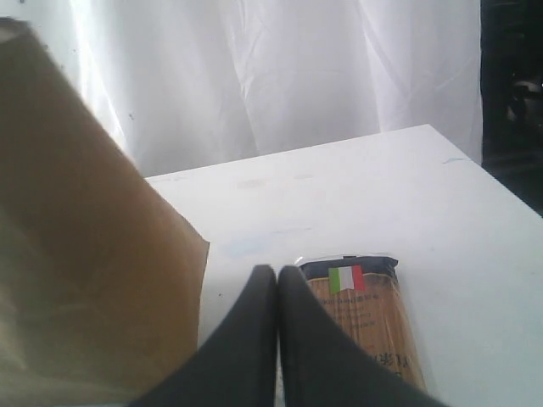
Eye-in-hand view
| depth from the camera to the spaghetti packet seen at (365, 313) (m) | 0.318 |
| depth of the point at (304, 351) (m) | 0.075 |
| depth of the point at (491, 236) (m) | 0.424 |
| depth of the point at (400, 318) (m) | 0.317 |
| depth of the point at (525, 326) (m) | 0.320 |
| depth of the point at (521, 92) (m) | 1.510 |
